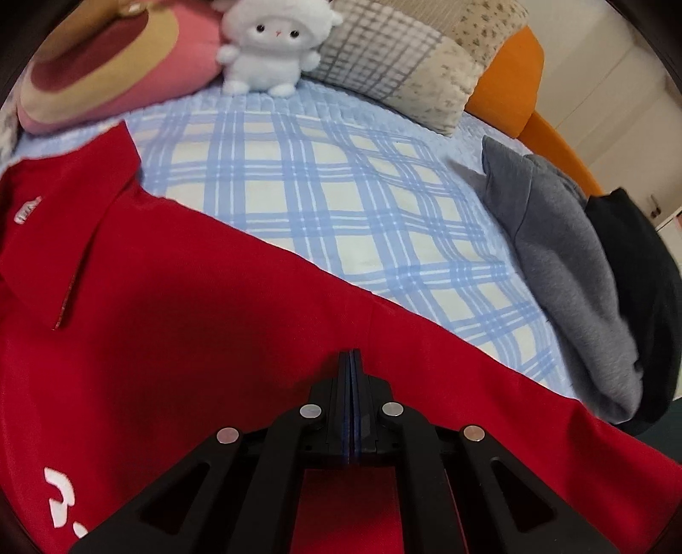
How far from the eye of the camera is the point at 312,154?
0.200 meters

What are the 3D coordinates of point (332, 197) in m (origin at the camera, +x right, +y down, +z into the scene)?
(-0.008, -0.071, 0.185)

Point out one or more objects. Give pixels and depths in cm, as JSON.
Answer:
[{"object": "shirt", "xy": [171, 341], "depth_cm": 9.4}, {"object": "grey garment", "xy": [567, 273], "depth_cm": 19.9}, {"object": "checked blue bedcover", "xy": [341, 192], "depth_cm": 19.0}]

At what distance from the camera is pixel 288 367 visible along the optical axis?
0.107 metres

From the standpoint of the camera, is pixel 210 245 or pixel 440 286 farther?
pixel 440 286

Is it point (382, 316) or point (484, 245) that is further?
point (484, 245)

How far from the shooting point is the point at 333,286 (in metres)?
0.136

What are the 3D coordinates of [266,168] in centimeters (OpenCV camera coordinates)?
(-5.8, -9.3, 17.5)

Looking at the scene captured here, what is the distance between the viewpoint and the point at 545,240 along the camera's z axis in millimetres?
218

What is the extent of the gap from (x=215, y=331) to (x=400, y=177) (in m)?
0.212

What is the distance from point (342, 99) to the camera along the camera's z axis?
0.293 m

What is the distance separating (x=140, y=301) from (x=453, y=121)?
46.8 cm

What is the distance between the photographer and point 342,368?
3.97 inches

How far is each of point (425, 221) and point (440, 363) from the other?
13.1 cm

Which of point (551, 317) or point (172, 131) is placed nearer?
point (172, 131)

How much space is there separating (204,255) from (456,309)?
6.30 inches

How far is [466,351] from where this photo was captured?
0.452ft

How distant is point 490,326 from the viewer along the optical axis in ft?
0.563
